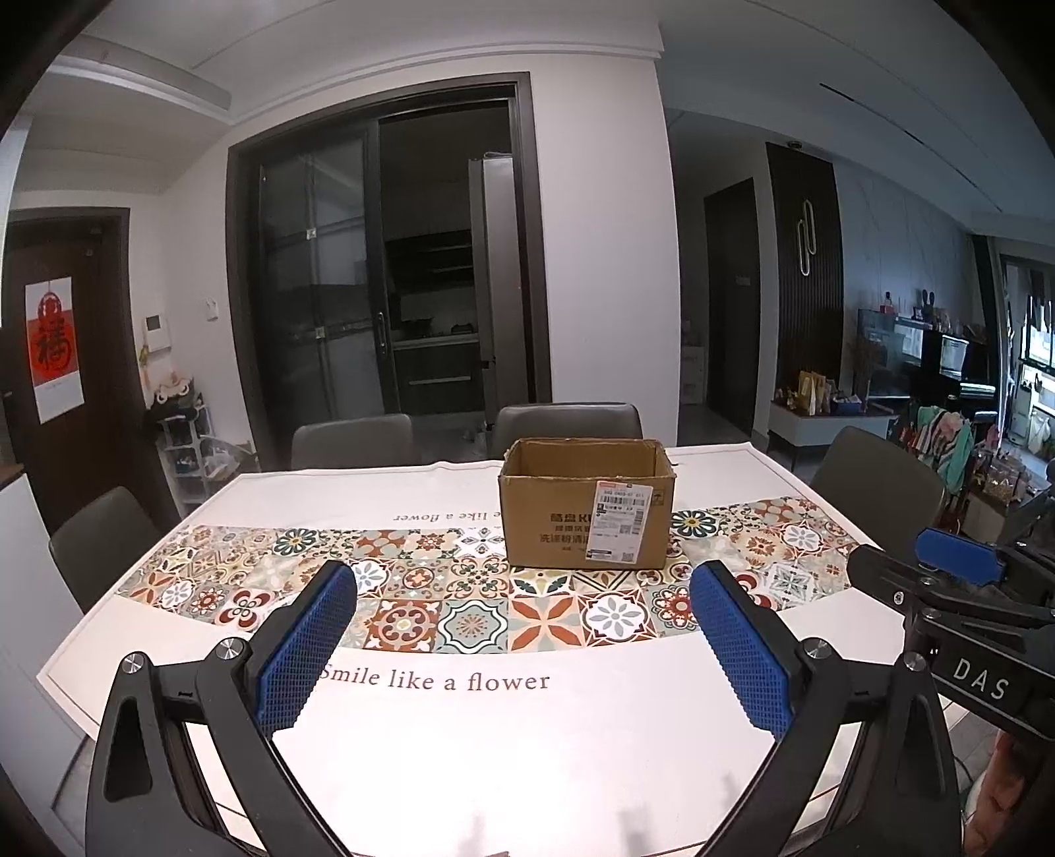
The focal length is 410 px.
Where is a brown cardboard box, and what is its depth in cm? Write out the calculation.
Location: (547, 483)
Edges: (501, 503), (672, 503)
Size in the image = 672 − 501 = 171 px
True size ≈ 22.4 cm
Depth = focal length × true size ÷ size in the image = 410 × 22.4 ÷ 171 = 53.7 cm
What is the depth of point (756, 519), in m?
0.63
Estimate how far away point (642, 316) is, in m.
1.59
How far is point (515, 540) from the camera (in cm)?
55.2
